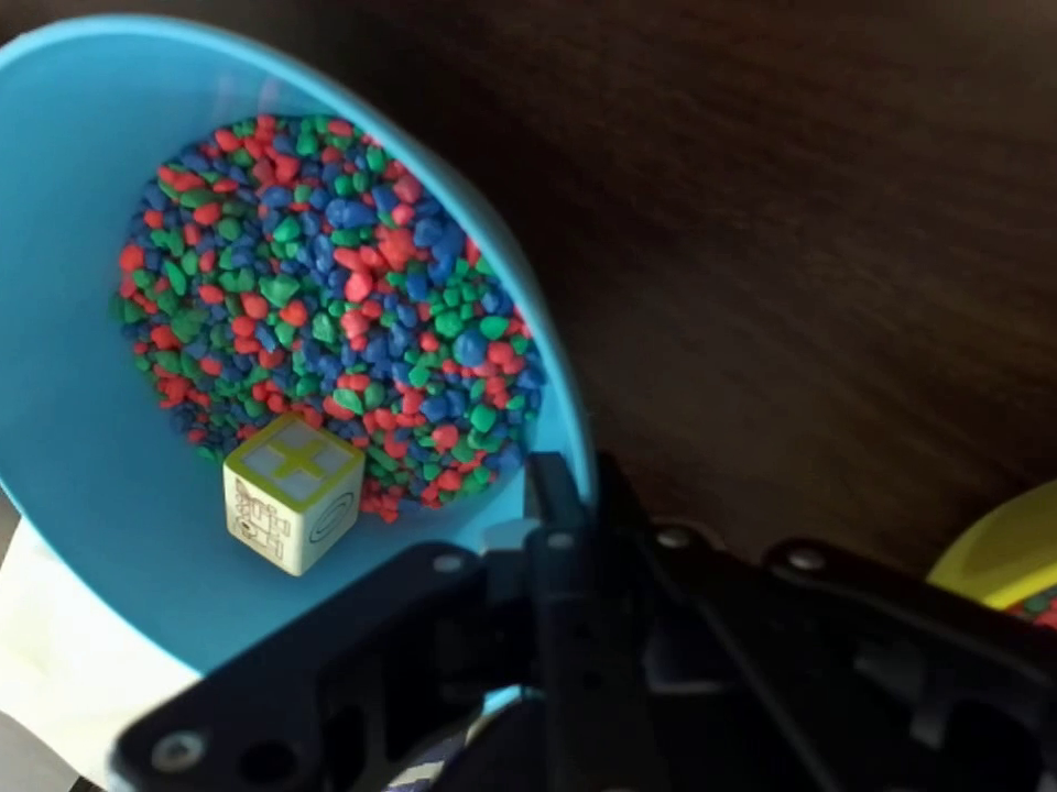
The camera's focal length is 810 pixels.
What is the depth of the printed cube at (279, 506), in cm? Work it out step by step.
Physical span ~ 4.3 cm
Edge pixels: (251, 549), (328, 433)
Span in the image = sqrt((328 - 251)**2 + (549 - 433)**2) = 139 px
Distance from the camera = focal length * physical span / span in the image = 810 * 4.3 / 139 = 25.1 cm
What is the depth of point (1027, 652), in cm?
9.9
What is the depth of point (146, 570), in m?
0.24
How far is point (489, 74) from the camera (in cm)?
21.1
